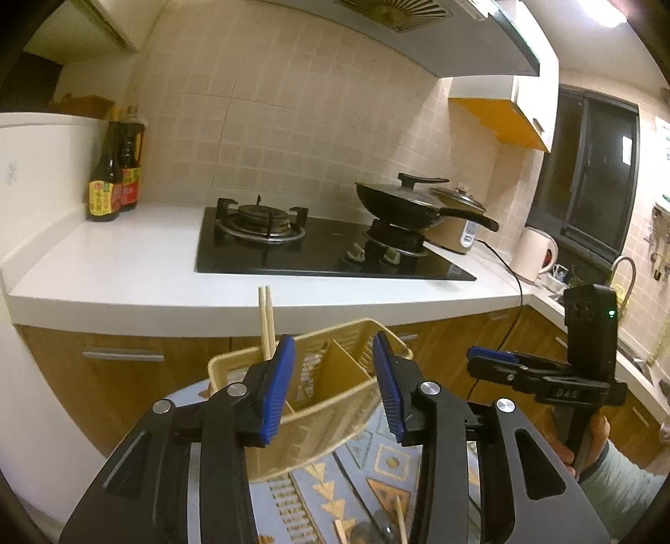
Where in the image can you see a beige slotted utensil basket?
(335,389)

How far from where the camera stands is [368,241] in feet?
2.370

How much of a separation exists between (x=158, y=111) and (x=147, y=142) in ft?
0.338

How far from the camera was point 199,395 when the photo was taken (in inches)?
11.14

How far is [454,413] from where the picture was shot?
0.067 metres

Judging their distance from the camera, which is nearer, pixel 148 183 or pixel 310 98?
pixel 148 183

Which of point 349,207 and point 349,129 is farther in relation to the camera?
point 349,207

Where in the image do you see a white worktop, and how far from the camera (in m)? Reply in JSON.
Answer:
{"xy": [125, 268], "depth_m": 0.295}

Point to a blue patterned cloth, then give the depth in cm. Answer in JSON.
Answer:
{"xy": [376, 468], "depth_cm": 25.2}

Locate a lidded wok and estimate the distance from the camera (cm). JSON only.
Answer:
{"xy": [409, 200], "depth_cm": 62.1}

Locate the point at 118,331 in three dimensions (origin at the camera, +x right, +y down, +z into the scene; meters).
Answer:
(-0.280, 0.069, 0.240)

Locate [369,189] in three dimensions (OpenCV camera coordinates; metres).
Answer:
(0.096, -0.244, 0.677)

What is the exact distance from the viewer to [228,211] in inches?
21.75

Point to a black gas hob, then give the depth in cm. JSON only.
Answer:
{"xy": [326, 246], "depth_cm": 59.3}

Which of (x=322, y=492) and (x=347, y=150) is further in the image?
(x=347, y=150)

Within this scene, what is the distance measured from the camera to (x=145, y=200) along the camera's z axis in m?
0.635

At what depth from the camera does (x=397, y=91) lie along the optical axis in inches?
31.81

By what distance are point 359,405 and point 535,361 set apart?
0.631ft

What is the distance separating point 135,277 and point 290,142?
26.60 inches

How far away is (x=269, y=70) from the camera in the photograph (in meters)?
0.608

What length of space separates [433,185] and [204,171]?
2.986 ft

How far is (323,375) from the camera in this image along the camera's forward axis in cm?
28.4
